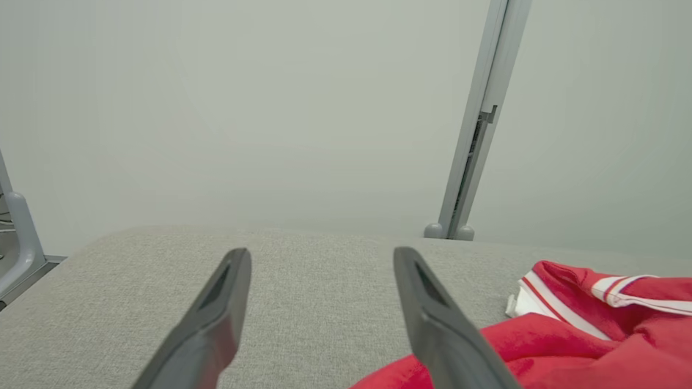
Question: What depth does the camera see point (82, 58) at?
Answer: 25.9 inches

Question: From where this photo was taken, how far away is point (59, 185)?
Answer: 29.4 inches

Question: Point (21, 88) is how far from the camera?
Answer: 26.4 inches

Question: Point (84, 93) — depth?
Answer: 26.8 inches

Question: What's the range from the camera to point (567, 245)?
Answer: 32.5 inches

Question: What's the distance from my viewpoint to point (252, 129)?
Answer: 28.3 inches

